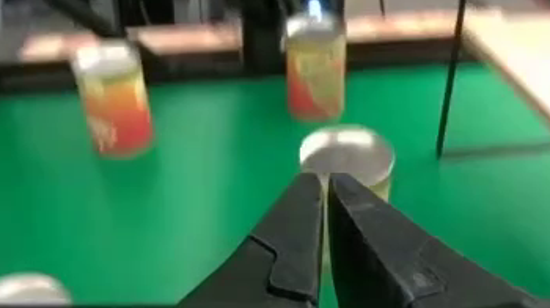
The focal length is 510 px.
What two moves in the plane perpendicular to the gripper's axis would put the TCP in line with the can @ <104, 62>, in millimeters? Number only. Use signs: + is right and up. (-186, -70)
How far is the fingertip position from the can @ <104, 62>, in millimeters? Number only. 435
